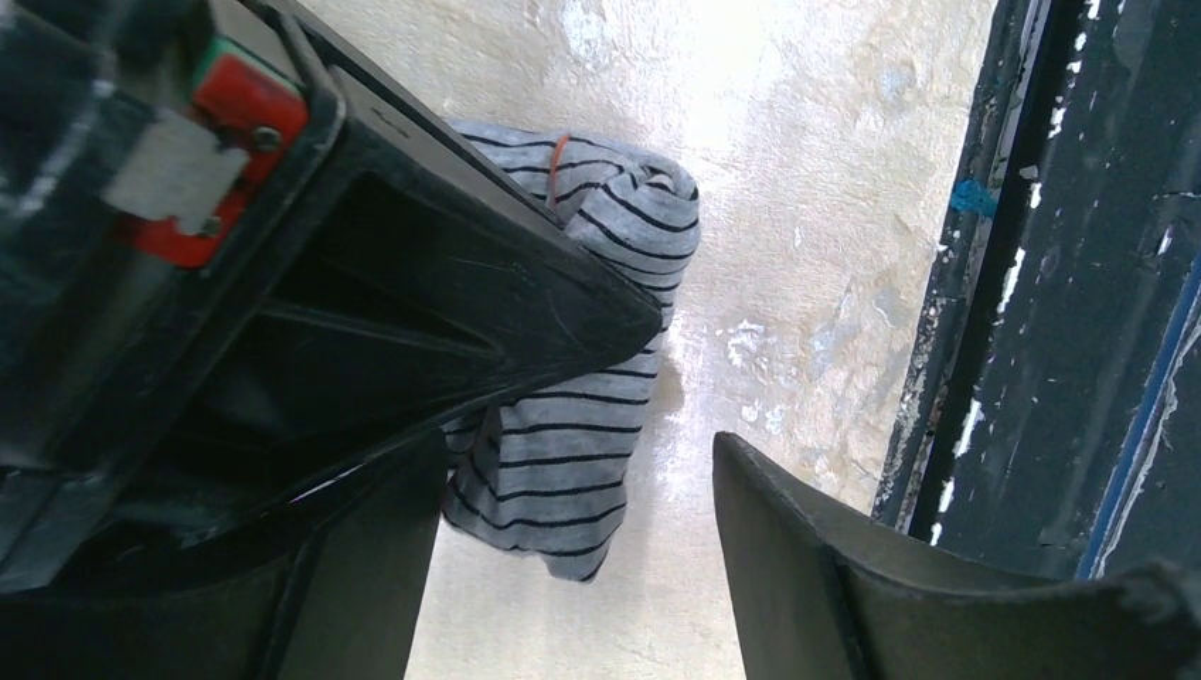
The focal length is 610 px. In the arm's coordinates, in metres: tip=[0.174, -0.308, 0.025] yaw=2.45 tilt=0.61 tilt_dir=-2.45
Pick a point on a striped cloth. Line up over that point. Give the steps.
Striped cloth: at (536, 492)
Where the gripper would land: (578, 443)
Offset right in the image ≈ -0.010 m
Offset up in the image ≈ -0.003 m
Image right, in the arm's axes = (cos(yaw), sin(yaw)) = (cos(2.45), sin(2.45)) = (-0.770, 0.638)
Image up, in the arm's axes = (-sin(yaw), cos(yaw)) = (-0.638, -0.770)
Move = offset right × image right + offset up × image up = -0.010 × (-0.770, 0.638) + (-0.003) × (-0.638, -0.770) = (0.010, -0.004) m
Target = tip + move = (0.174, -0.308) + (0.010, -0.004) = (0.184, -0.312) m
Length of the move = √(0.010² + (-0.004)²) = 0.011 m
Lined up before moving (within 0.02 m)? 0.011 < 0.02, so yes
